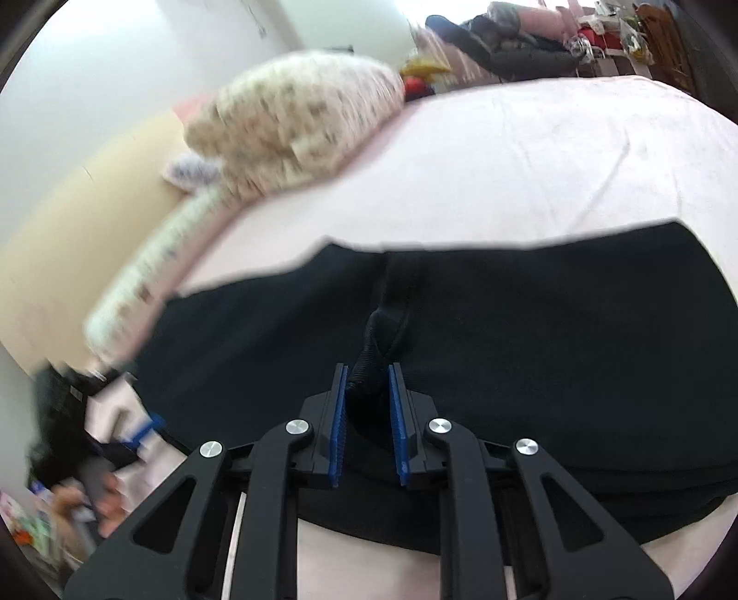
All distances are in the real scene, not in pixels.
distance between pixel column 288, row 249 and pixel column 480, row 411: 14.6 inches
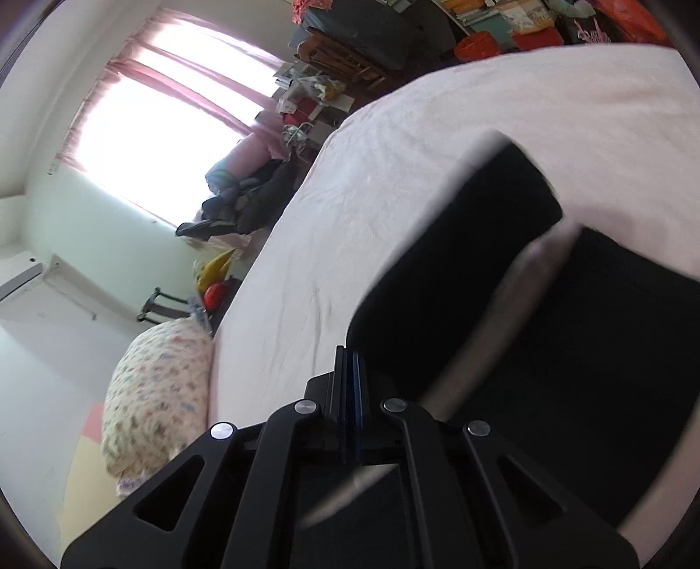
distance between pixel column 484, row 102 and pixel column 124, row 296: 113.4 inches
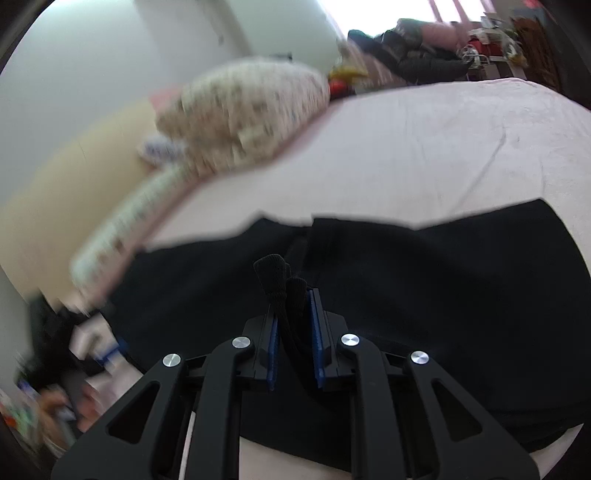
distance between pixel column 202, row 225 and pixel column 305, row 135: 18.4 inches
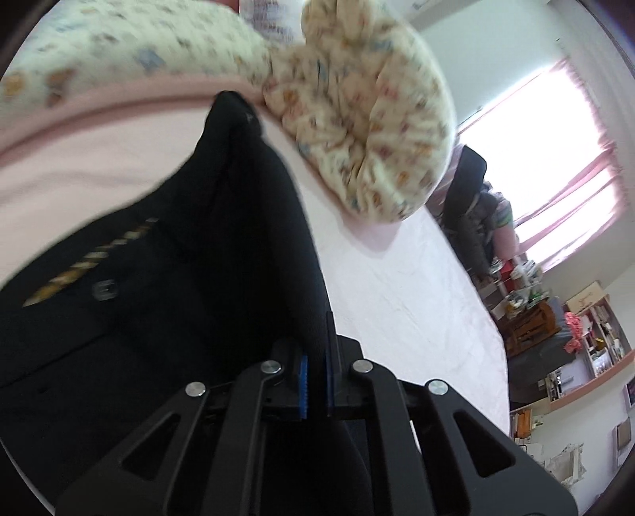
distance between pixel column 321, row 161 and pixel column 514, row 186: 84.4 inches
